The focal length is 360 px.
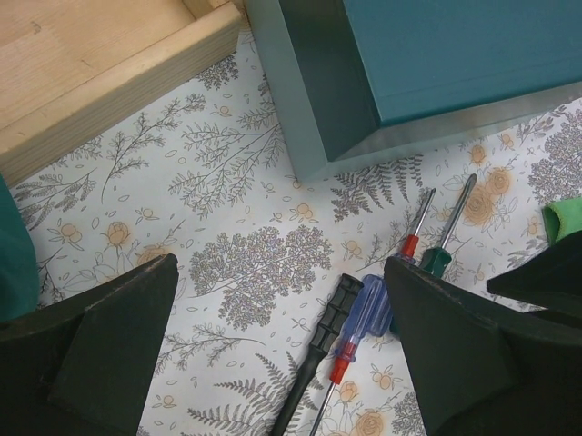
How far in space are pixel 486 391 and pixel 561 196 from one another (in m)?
0.441

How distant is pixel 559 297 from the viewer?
226 mm

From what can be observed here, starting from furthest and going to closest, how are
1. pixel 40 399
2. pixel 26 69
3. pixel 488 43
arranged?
pixel 26 69
pixel 488 43
pixel 40 399

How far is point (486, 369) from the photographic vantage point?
3.01 inches

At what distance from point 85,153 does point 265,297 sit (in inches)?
7.84

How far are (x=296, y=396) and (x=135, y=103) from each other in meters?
0.286

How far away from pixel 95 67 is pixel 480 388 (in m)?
0.348

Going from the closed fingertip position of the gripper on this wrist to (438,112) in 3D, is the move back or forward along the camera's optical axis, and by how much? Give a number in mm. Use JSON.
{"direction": "forward", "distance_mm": 43}

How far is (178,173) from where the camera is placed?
12.45 inches

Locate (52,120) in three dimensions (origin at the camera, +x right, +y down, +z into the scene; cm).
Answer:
(-16.4, -7.1, 24.9)

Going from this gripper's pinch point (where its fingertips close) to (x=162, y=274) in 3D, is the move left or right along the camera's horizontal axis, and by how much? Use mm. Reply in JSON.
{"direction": "left", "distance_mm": 44}

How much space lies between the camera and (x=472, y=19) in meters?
0.205

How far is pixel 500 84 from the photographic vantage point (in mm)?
203

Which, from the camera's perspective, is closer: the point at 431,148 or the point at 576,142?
the point at 431,148

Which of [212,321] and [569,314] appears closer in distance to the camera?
[569,314]

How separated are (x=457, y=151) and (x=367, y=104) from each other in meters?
0.244

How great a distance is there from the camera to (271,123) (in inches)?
13.38

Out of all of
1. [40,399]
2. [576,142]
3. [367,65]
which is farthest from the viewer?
[576,142]

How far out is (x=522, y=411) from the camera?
67 mm

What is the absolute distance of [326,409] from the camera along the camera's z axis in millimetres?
325

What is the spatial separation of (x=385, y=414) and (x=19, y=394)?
34.5cm

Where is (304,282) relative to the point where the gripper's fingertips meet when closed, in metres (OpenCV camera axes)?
(0.020, 0.039, 0.182)

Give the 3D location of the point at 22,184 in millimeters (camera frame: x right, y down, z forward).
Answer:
(-213, -30, 287)

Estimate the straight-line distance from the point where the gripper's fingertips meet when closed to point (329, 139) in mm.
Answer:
125

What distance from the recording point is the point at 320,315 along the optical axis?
332 millimetres

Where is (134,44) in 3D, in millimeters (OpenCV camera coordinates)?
(-132, -157, 312)
